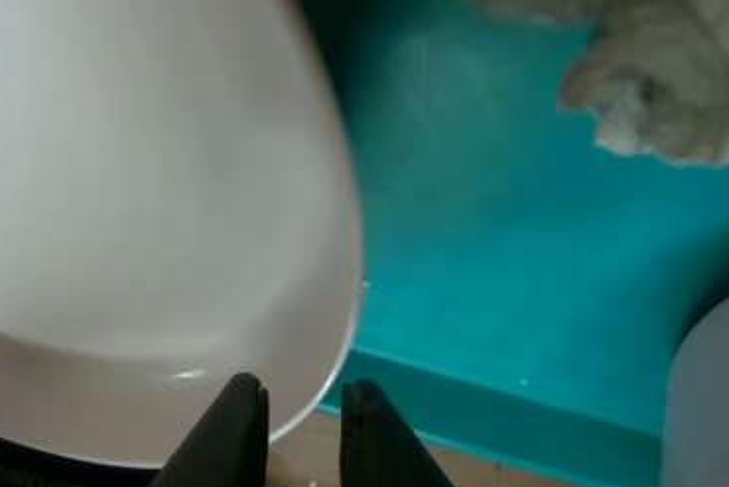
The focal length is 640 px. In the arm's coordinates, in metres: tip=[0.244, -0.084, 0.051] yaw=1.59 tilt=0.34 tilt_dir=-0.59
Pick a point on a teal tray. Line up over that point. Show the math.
Teal tray: at (560, 249)
Going straight down, the gripper lands at: (356, 159)
Offset right in the picture ~ 0.047 m
Offset up in the picture ~ -0.018 m
Picture right, in the arm's axes = (cos(yaw), sin(yaw)) = (cos(1.59), sin(1.59)) = (-0.019, 1.000)
Picture up, in the arm's axes = (-sin(yaw), cos(yaw)) = (-1.000, -0.019)
Move = offset right * picture right + offset up * picture up = 0.047 * (-0.019, 1.000) + (-0.018) * (-1.000, -0.019) = (0.017, 0.047) m
Target = tip + move = (0.244, -0.084) + (0.017, 0.047) = (0.261, -0.037) m
Length of the move = sqrt(0.017**2 + 0.047**2) = 0.050 m
Lined up before the move (within 0.02 m)? 0.050 >= 0.02, so no
